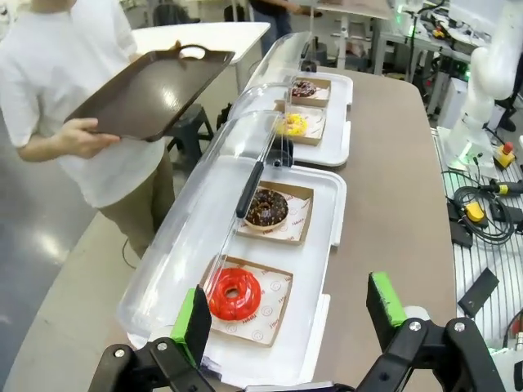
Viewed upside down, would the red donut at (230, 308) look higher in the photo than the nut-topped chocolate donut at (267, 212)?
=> yes
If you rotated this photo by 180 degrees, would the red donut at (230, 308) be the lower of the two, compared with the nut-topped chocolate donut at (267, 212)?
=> no
